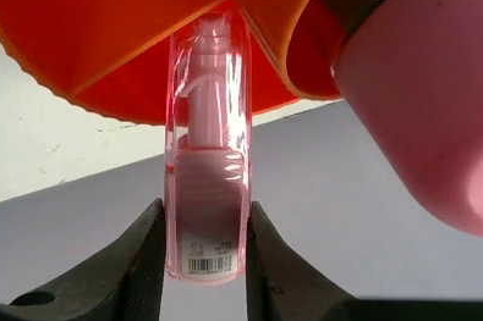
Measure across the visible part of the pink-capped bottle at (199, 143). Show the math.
Physical span ≈ 2.1 cm
Edge pixels: (166, 143), (248, 145)
Apparent span = √((248 − 166)² + (145 − 143)²) = 82 px
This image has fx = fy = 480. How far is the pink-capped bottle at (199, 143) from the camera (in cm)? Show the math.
Depth = focal length × physical span / apparent span = 480 × 2.1 / 82 = 12.3 cm
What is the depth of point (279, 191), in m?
0.433
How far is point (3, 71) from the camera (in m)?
0.209
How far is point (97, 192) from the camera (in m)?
0.393
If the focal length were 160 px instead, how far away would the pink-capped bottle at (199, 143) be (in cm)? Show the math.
Depth = focal length × physical span / apparent span = 160 × 2.1 / 82 = 4.1 cm
